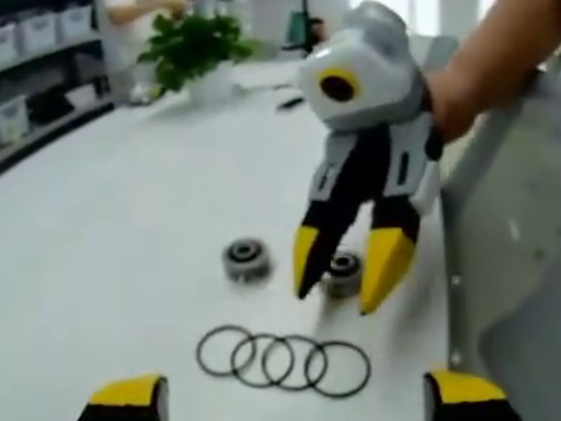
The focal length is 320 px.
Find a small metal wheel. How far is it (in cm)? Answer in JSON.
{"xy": [247, 265], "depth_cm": 25.8}
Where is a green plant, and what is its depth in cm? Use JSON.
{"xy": [187, 48], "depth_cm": 73.0}
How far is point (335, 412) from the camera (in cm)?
16.8
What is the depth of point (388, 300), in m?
0.24
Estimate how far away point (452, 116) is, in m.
0.23
